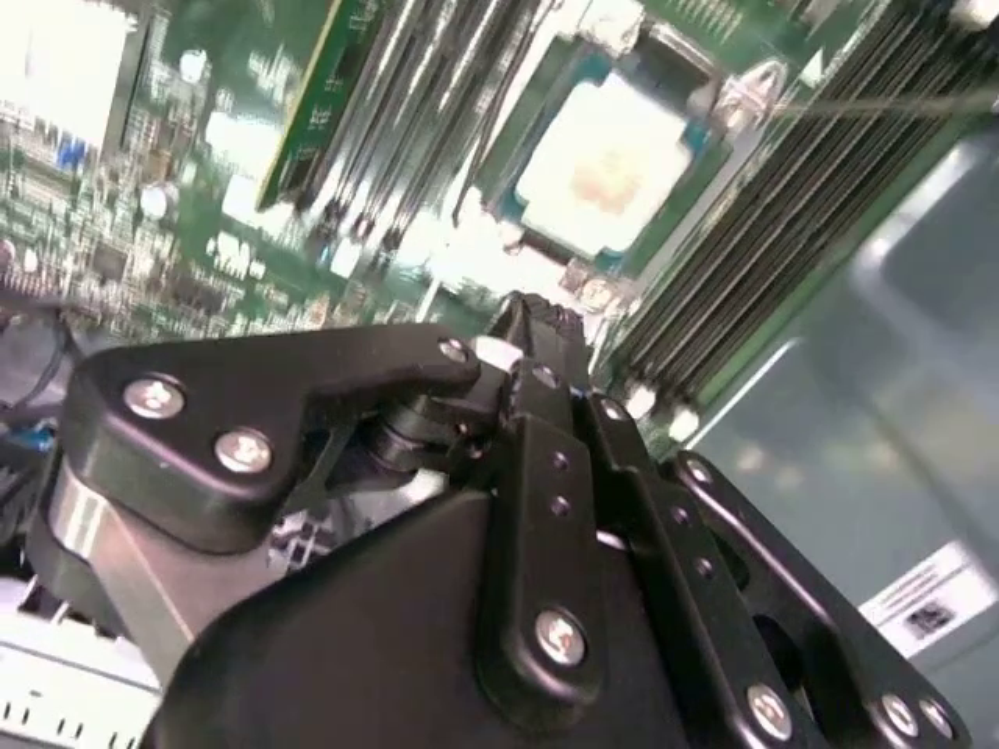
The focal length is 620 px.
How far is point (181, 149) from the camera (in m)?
0.195
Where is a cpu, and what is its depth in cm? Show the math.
Pixel: (612, 156)
Endpoints: (559, 237), (649, 99)
Size in the image = √((649 - 559)² + (237 - 99)²) = 165 px
Real size ≈ 4.9 cm
Distance from the camera = focal length · real size / size in the image = 620 · 4.9 / 165 = 18.4 cm
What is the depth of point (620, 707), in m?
0.067
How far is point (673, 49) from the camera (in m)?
0.175
